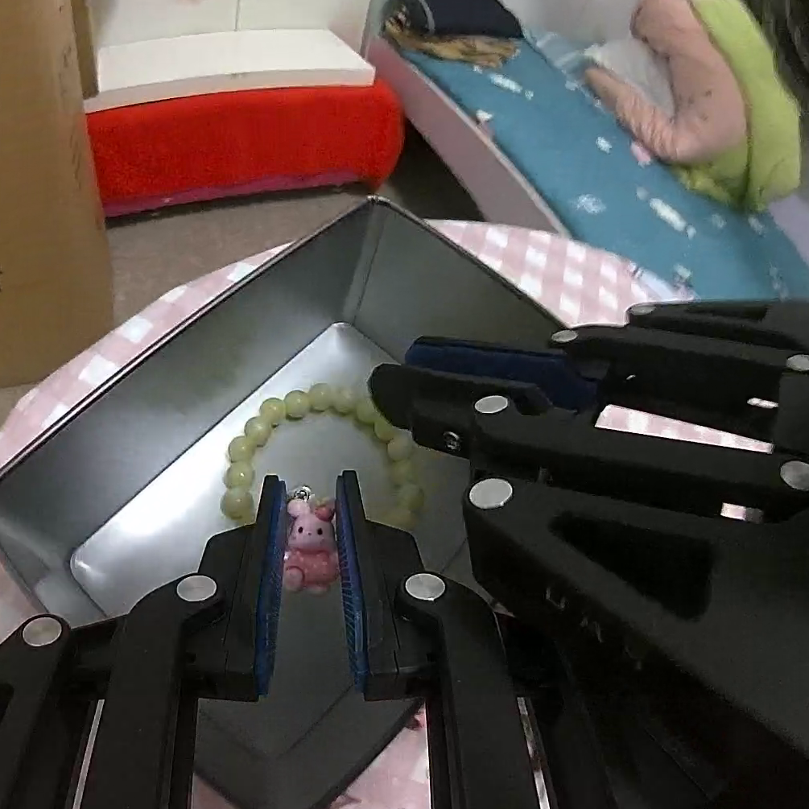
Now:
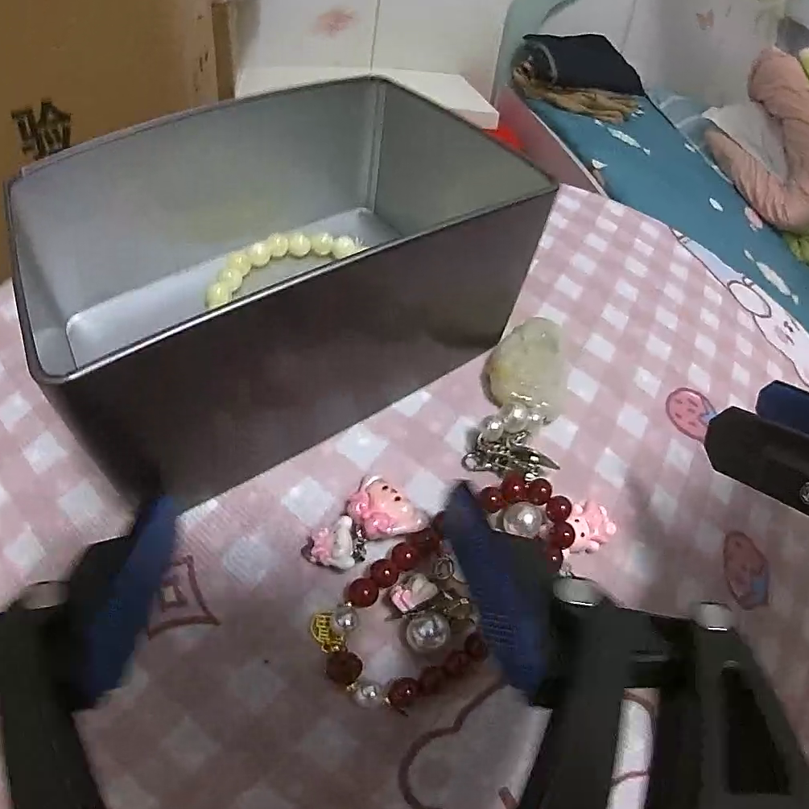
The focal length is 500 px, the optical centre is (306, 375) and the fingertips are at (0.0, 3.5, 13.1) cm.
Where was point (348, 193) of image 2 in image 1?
[332, 318]
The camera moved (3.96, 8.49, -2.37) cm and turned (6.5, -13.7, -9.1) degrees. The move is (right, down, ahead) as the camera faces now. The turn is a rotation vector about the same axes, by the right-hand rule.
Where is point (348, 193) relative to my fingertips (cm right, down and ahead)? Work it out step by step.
Same point in image 1: (332, 318)
Lens distortion: small
With the camera's turn undone = (332, 318) rotated by (-6.5, 13.7, 9.1) degrees = (459, 389)
Parallax in y = 389 − 193 = 196 px
Pixels from centre = 389 − 375 = 14 px
Depth = (focal length × move down − pixels from centre × move ahead) / parallax = (500 × 8.49 − 14 × (-2.37)) / 196 = (4245 − (-33.18)) / 196 = 4278.18 / 196 = 21.8 cm
Right of the camera ≈ 1.9 cm
Down from the camera ≈ -8.3 cm
Offset = (right, down, depth) − fingertips = (1.9, -8.3, 21.8) − (0.0, 3.5, 13.1) = (1.9, -11.8, 8.7) cm
Between the fingers? no
